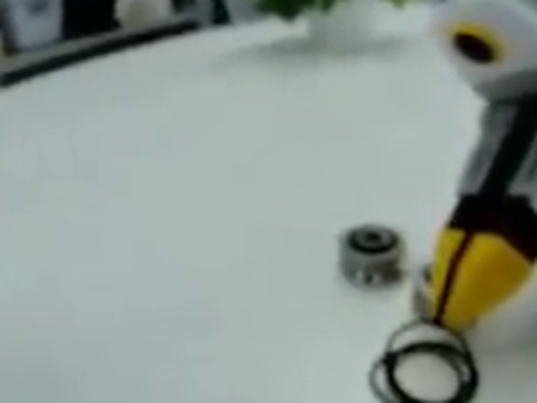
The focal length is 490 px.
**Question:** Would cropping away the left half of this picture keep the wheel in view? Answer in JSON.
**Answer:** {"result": "yes"}

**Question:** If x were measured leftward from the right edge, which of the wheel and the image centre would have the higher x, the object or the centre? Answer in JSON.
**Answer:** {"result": "the centre"}

